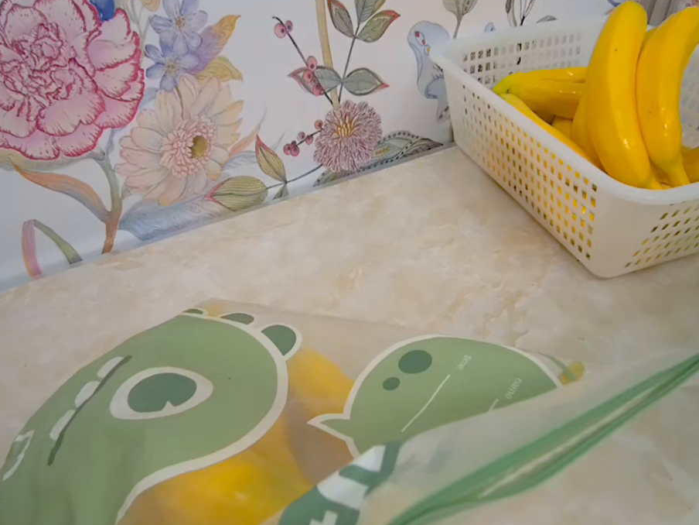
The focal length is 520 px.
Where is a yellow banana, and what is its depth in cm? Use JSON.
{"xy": [673, 41], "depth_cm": 44.3}
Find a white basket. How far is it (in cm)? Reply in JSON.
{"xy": [626, 228], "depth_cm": 40.0}
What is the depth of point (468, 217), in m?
0.54
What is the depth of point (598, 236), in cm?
42.3
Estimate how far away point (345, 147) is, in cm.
61.8
